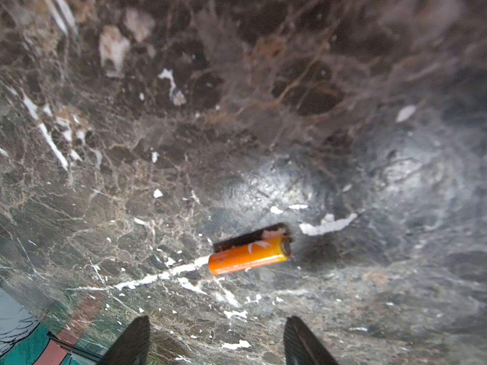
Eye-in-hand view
<question>The orange battery @ (264, 252), left or right of the fingertips, and how much (mm)? Count left as positive.</question>
<answer>-23</answer>
<question>Along the approach direction, how far is the orange battery @ (264, 252) past the fingertips (mm)?</question>
<answer>17</answer>
<question>Work out whether, in its camera frame, the gripper shifts up or down to point straight at the orange battery @ (264, 252).</question>
<answer>up</answer>
